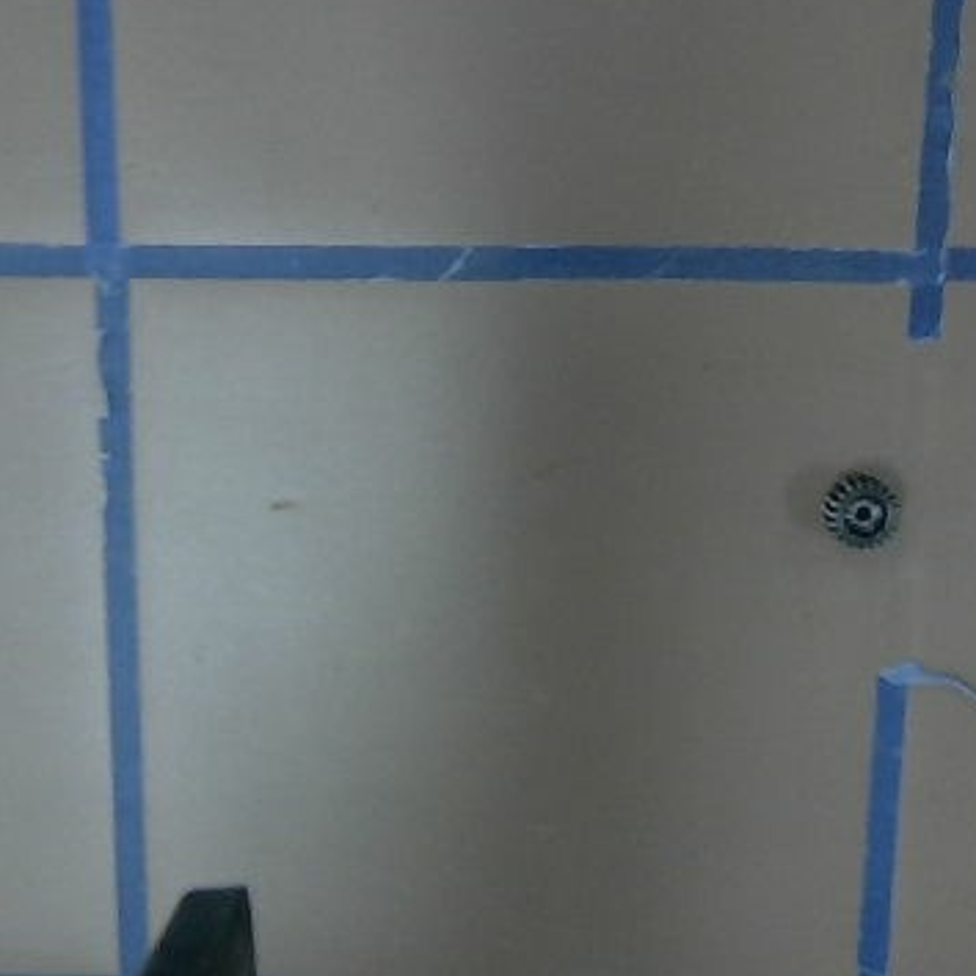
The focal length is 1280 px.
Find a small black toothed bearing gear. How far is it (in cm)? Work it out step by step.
Location: (861, 514)
Edge pixels: (822, 510), (900, 510)
Apparent size = 900 - 822 = 78 px
Physical size ~ 2.3 cm
Distance from the camera = focal length * physical size / apparent size = 1280 * 2.3 / 78 = 37.7 cm
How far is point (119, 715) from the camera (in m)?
0.408
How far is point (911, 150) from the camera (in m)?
0.373
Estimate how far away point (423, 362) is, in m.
0.385
